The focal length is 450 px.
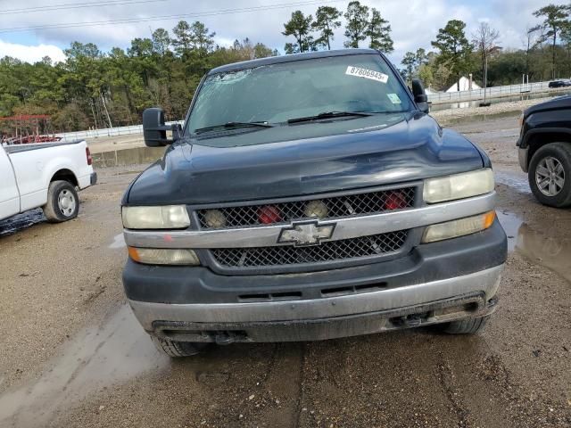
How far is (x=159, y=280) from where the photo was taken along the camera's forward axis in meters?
2.27

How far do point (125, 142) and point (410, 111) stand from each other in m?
37.2

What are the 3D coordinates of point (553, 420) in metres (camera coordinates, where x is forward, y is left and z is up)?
(2.15, -1.28, -0.99)

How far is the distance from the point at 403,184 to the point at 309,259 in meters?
0.58

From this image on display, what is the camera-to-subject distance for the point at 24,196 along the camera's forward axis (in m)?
6.72

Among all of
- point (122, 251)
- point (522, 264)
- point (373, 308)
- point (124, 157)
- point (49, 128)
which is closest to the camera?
point (373, 308)

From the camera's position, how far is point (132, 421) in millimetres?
2457

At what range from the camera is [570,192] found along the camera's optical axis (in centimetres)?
534

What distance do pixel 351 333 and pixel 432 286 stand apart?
466 mm

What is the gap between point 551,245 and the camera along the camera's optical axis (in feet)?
14.6

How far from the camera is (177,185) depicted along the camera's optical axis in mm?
2293

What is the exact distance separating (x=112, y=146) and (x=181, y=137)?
32908mm

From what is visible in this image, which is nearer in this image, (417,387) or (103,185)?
(417,387)

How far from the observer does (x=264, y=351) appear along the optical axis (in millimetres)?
2969

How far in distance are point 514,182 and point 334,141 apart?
229 inches

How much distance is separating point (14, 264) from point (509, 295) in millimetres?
5479

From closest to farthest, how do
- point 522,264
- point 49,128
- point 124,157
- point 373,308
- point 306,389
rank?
point 373,308 < point 306,389 < point 522,264 < point 124,157 < point 49,128

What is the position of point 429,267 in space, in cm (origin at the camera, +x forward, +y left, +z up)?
(214, -68, -26)

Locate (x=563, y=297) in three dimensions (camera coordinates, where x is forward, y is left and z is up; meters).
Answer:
(3.40, -2.09, -0.63)

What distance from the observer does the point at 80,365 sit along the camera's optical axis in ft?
10.1

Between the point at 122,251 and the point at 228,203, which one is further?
the point at 122,251

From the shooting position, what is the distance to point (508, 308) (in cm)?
328
